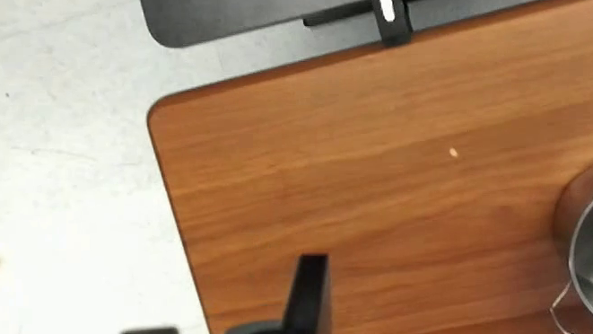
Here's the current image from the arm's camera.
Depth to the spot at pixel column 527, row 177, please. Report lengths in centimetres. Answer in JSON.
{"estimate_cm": 40.8}

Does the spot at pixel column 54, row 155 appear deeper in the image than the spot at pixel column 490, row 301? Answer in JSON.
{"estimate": true}

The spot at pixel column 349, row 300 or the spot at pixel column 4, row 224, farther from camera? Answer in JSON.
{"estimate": "spot at pixel column 4, row 224"}

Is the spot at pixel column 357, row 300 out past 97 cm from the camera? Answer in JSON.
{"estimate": false}

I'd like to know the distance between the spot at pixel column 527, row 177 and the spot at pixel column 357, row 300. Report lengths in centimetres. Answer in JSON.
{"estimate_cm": 14.1}

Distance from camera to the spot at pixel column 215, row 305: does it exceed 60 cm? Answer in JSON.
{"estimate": false}

